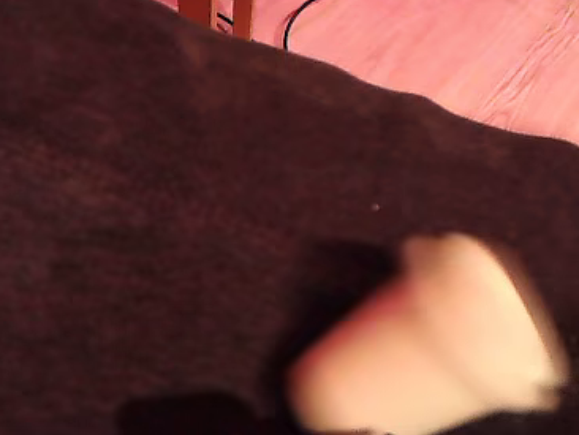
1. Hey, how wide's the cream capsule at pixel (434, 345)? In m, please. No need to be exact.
Maybe 0.04 meters.
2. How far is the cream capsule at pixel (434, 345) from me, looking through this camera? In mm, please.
The cream capsule at pixel (434, 345) sits about 152 millimeters away.
